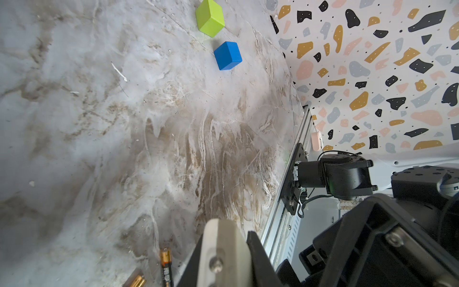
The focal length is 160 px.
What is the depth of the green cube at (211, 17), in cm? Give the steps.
Physical size ≈ 4.1 cm
Edges: (196, 20), (223, 16)
Size in pixels = √((223 − 196)² + (20 − 16)²) = 27 px
Distance from the camera = focal length × physical size ÷ size in pixels = 160 × 4.1 ÷ 27 = 24.3 cm
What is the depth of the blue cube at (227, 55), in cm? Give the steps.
Physical size ≈ 4.0 cm
Edges: (216, 59), (239, 51)
Size in pixels = √((239 − 216)² + (59 − 51)²) = 24 px
Distance from the camera = focal length × physical size ÷ size in pixels = 160 × 4.0 ÷ 24 = 26.7 cm
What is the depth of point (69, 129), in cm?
13.0
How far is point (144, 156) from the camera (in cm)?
16.8
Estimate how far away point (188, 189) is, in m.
0.199
